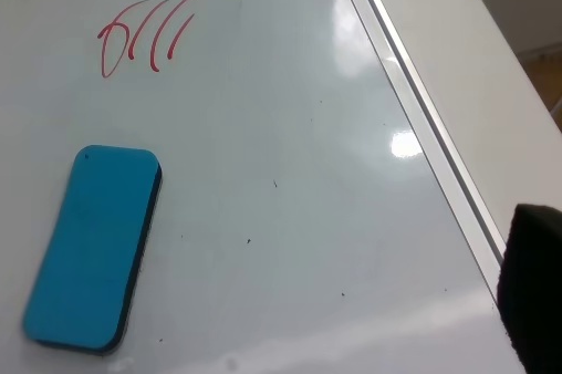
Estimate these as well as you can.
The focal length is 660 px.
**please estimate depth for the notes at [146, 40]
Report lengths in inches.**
approximately 18.8 in

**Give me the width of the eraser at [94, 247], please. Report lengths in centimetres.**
approximately 5.5 cm

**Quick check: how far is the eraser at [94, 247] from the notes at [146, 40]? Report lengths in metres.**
approximately 0.165 m

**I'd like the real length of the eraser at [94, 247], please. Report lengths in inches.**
approximately 4.8 in

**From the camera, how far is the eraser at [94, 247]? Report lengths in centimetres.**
approximately 37.5 cm

